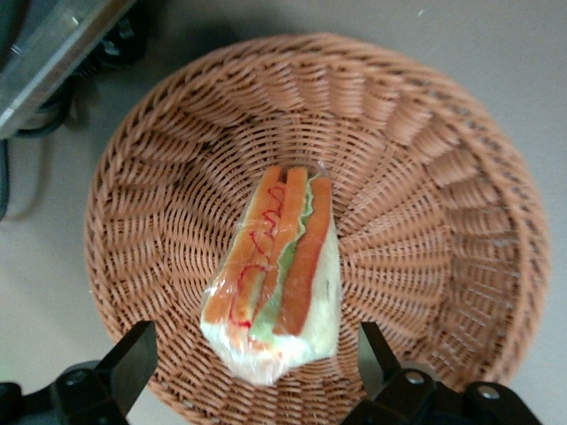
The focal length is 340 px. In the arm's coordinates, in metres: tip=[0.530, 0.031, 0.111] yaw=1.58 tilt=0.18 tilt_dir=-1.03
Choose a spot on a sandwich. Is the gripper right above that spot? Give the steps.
Sandwich: pixel (276, 276)
Where the gripper would land: (260, 327)
Offset right in the image ~ 0.007 m
Offset up in the image ~ 0.026 m
Image right, in the arm's axes = (cos(yaw), sin(yaw)) = (cos(1.58), sin(1.58)) = (-0.009, 1.000)
Image up, in the arm's axes = (-sin(yaw), cos(yaw)) = (-1.000, -0.009)
Move = offset right * image right + offset up * image up = 0.007 * (-0.009, 1.000) + 0.026 * (-1.000, -0.009) = (-0.026, 0.007) m
Goal = tip + move = (0.530, 0.031) + (-0.026, 0.007) = (0.504, 0.038) m
Length of the move = sqrt((-0.026)**2 + 0.007**2) = 0.027 m
Lined up (within 0.02 m)? 0.027 >= 0.02, so no
